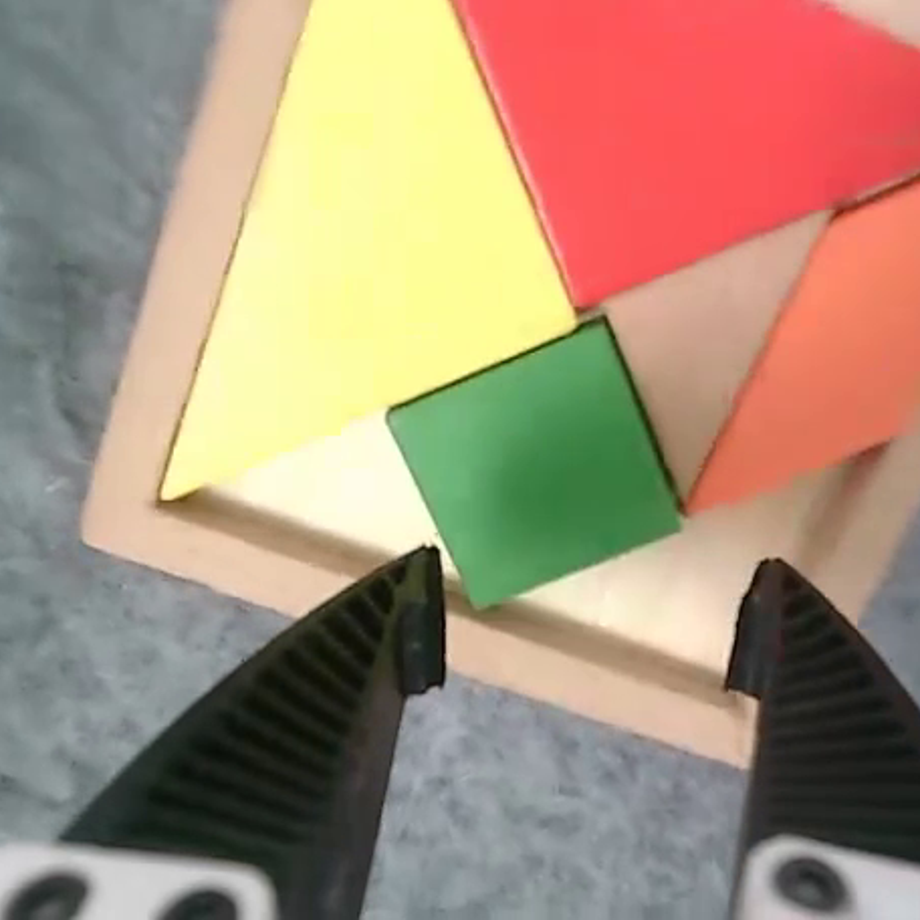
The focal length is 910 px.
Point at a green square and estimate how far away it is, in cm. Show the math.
Position in the image: (531, 456)
Edges: (430, 509), (645, 422)
Span in the image = √((645 − 430)² + (509 − 422)²) = 232 px
Real span ≈ 3.7 cm
Distance from the camera = focal length × real span ÷ span in the image = 910 × 3.7 ÷ 232 = 14.5 cm
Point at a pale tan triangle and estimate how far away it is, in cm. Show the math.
Position in the image: (693, 325)
Edges: (631, 290), (756, 354)
Span in the image = √((756 − 631)² + (354 − 290)²) = 140 px
Real span ≈ 2.2 cm
Distance from the camera = focal length × real span ÷ span in the image = 910 × 2.2 ÷ 140 = 14.3 cm
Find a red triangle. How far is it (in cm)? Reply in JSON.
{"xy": [693, 103], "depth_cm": 12.8}
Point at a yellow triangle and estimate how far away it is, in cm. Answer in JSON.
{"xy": [392, 269], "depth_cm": 13.3}
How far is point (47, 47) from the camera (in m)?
0.130
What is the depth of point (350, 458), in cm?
14.8
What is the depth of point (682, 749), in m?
0.168
